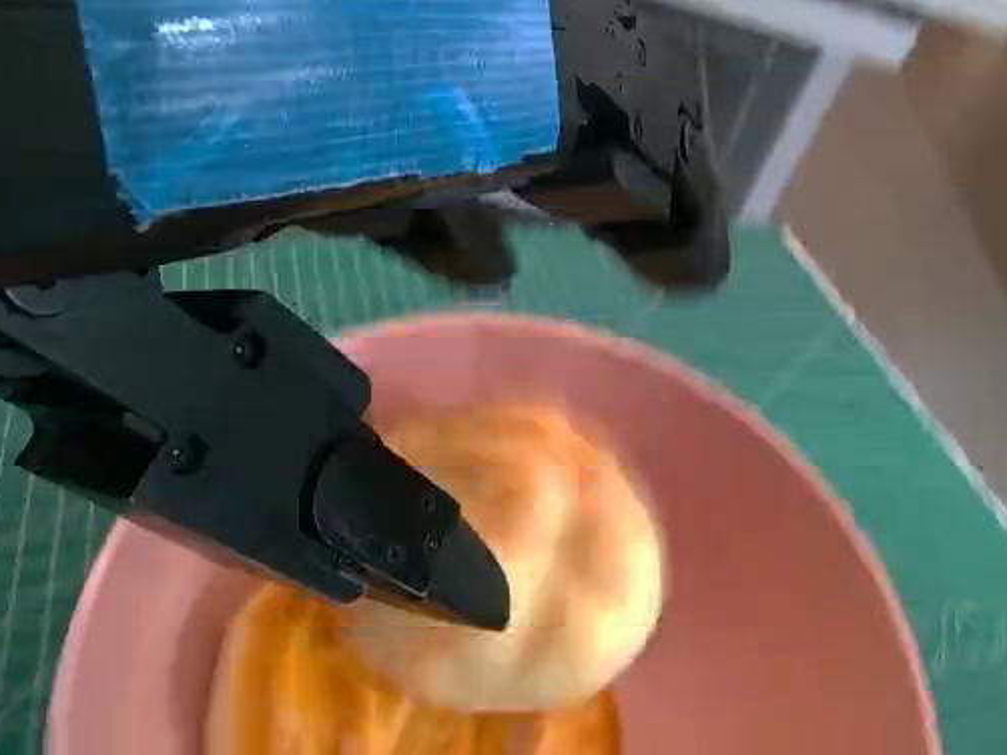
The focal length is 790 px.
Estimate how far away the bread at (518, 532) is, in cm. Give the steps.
Actual size ≈ 7.1 cm
Edge pixels: (489, 710), (539, 409)
Apparent size = sqrt((539 - 489)^2 + (710 - 409)^2) = 305 px
Distance = focal length * actual size / apparent size = 790 * 7.1 / 305 = 18.4 cm
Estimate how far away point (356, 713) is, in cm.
17.3
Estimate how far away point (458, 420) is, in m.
0.20
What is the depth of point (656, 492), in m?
0.24
